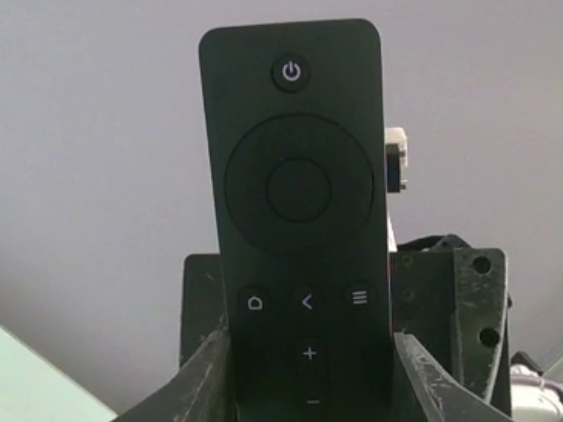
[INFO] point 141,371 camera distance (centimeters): 77.1
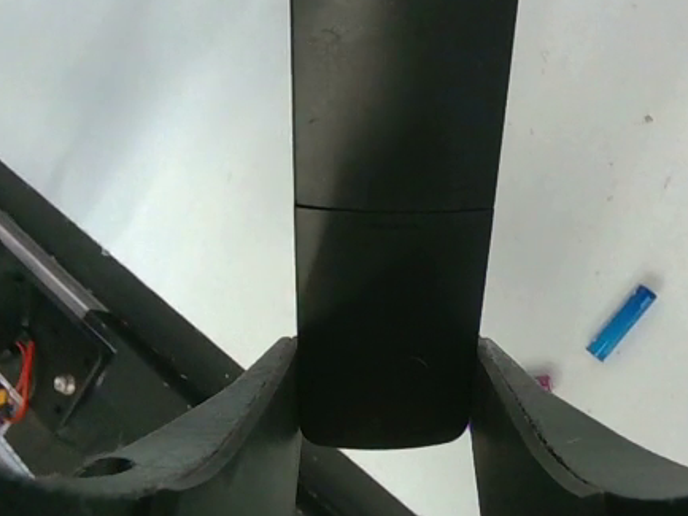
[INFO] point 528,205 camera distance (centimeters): 33.9
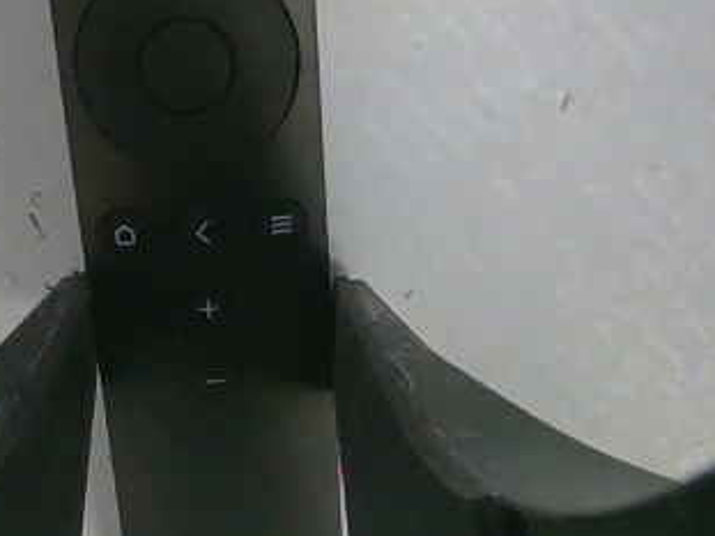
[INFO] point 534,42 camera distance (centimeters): 14.3
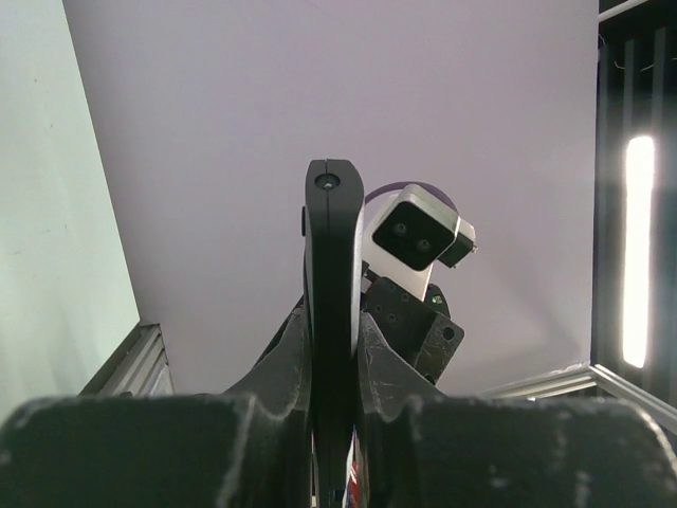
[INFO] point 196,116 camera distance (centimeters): 69.3
